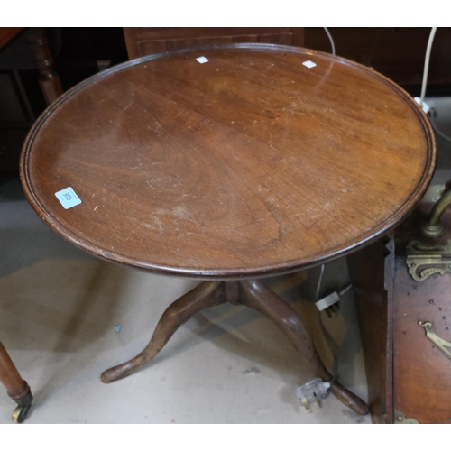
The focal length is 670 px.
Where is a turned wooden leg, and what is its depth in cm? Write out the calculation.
Location: (296, 336)
Opposite edges: (247, 280), (363, 414)
Apparent span = √((363 − 247)² + (414 − 280)²) = 177 px
Physical span ≈ 34.0 cm
Depth = focal length × physical span ÷ apparent span = 670 × 34.0 ÷ 177 = 128.7 cm
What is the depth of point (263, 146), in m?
1.114
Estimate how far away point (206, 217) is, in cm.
99.4
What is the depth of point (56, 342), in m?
1.508
